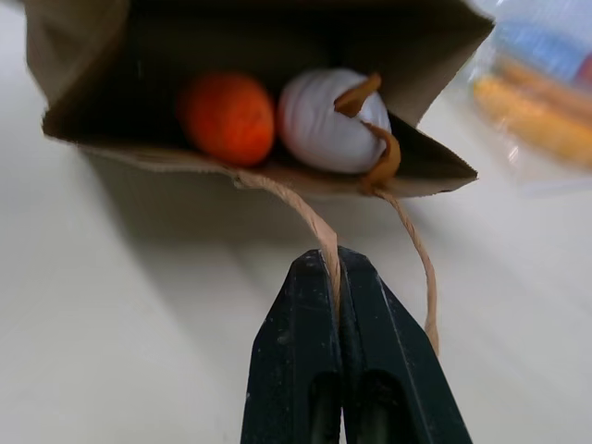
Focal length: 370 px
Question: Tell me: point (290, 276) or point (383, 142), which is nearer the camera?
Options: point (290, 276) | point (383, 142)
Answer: point (290, 276)

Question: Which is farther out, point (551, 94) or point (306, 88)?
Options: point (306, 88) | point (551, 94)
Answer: point (551, 94)

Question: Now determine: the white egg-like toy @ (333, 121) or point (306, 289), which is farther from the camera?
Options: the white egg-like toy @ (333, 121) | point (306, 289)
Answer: the white egg-like toy @ (333, 121)

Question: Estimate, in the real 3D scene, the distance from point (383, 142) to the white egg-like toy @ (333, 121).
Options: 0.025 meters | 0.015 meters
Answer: 0.025 meters

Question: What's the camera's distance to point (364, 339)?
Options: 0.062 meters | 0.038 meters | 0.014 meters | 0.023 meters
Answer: 0.062 meters

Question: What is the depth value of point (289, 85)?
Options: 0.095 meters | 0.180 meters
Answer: 0.180 meters

